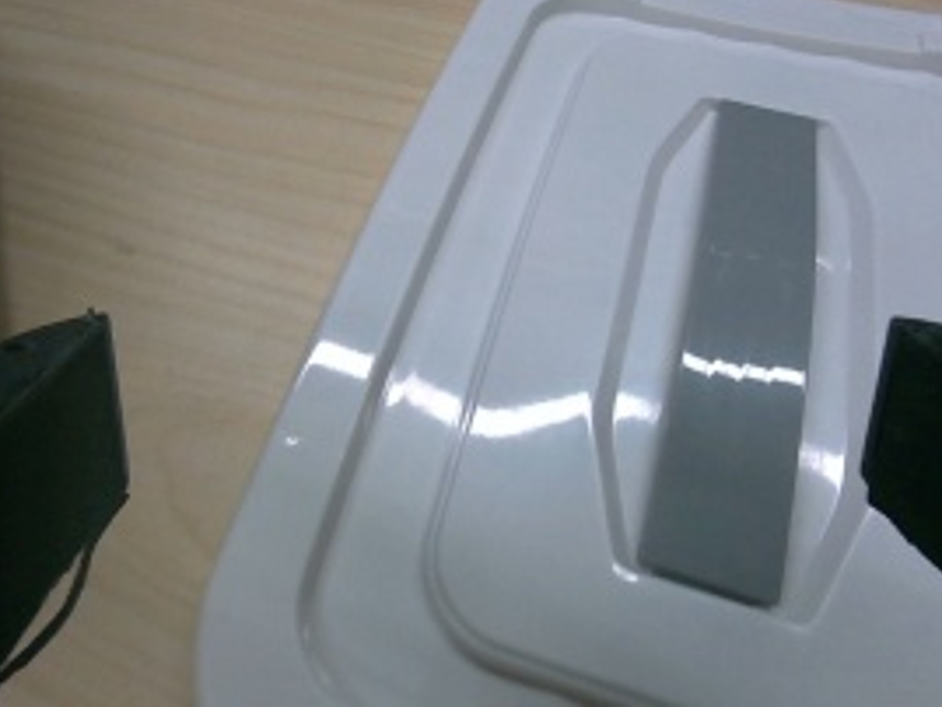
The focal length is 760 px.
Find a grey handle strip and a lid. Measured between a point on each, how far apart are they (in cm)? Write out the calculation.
Grey handle strip: pixel (716, 533), depth ≈ 13.8 cm
Lid: pixel (446, 575), depth ≈ 13.5 cm
Offset in the image plane ≈ 4.9 cm
Depth offset = 13.8 - 13.5 = 0.3 cm
Distance = √(offset in the image plane² + depth offset²) = √(4.9² + 0.3²) = 4.9 cm
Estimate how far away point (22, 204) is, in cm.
20.0
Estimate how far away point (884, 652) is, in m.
0.13
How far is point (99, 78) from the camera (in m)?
0.23
